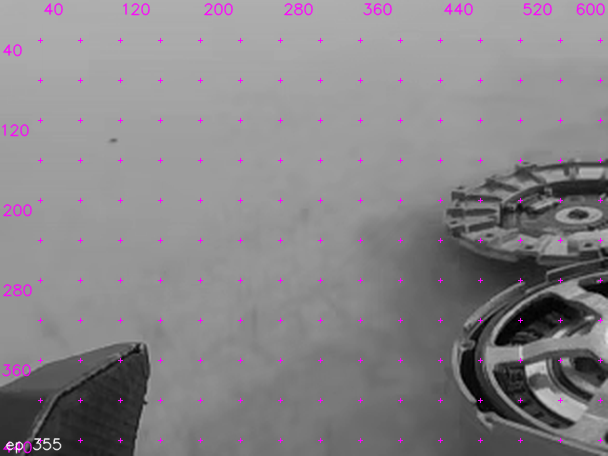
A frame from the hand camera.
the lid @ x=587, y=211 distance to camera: 242mm.
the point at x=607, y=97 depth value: 336mm.
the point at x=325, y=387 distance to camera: 208mm.
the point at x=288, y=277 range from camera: 255mm.
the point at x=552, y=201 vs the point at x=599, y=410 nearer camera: The point at x=599, y=410.
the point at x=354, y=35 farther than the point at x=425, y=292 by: 204mm.
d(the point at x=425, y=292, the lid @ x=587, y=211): 59mm.
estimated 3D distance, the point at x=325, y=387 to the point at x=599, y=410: 78mm.
